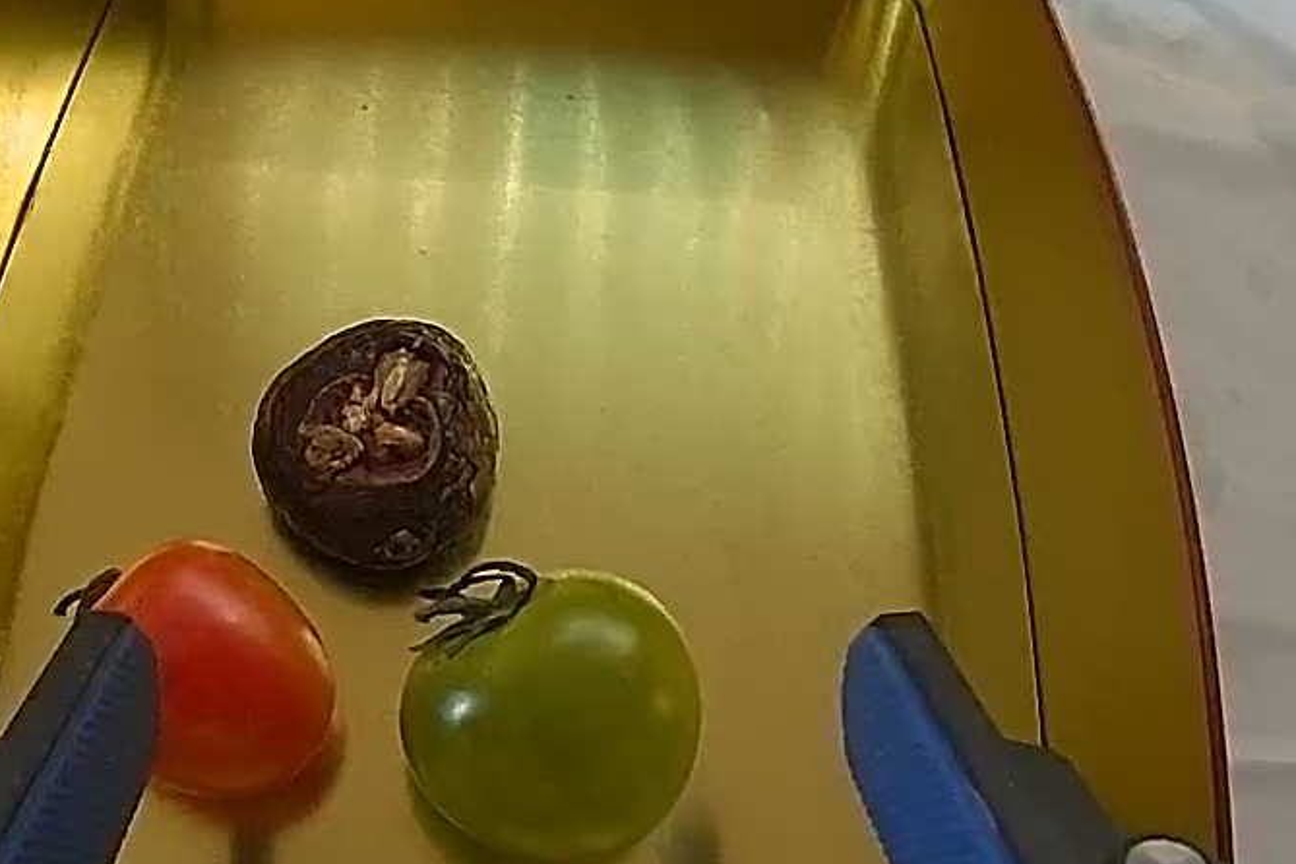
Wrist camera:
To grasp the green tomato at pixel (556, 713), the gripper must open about 36 millimeters.
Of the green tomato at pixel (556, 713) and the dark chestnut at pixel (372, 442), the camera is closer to the green tomato.
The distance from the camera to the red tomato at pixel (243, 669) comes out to 140 millimeters.
